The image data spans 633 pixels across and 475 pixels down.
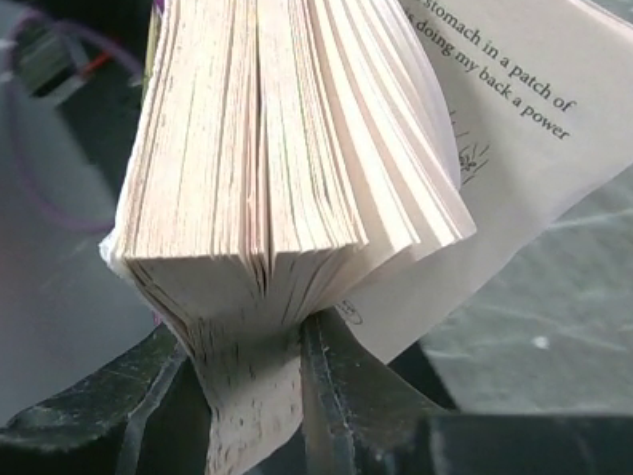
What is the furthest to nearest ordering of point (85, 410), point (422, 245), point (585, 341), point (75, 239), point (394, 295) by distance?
1. point (75, 239)
2. point (585, 341)
3. point (394, 295)
4. point (422, 245)
5. point (85, 410)

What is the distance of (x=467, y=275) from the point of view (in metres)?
0.15

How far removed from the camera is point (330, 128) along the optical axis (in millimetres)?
96

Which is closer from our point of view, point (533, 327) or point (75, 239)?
point (533, 327)

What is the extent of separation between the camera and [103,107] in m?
0.53

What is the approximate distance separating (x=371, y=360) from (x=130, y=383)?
0.04 m

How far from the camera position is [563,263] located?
0.45 meters

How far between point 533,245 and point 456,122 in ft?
1.10

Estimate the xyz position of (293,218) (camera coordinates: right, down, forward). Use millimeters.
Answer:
(-3, -3, 88)

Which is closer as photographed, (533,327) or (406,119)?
(406,119)

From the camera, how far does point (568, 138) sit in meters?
0.14

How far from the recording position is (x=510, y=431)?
3.4cm

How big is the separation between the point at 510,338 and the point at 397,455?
1.419 ft

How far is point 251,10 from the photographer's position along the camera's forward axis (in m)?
0.10

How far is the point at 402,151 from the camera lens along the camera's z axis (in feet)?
0.34

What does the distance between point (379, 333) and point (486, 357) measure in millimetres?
321

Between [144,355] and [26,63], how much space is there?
1.755 feet

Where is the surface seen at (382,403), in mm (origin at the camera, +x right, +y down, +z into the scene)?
(8, 21, 80)

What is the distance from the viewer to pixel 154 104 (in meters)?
0.09

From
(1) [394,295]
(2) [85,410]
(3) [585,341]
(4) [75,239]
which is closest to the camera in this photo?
(2) [85,410]

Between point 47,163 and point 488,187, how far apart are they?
0.48 m

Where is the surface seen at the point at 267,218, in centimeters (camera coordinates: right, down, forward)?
(-0.7, -0.3, 8.6)
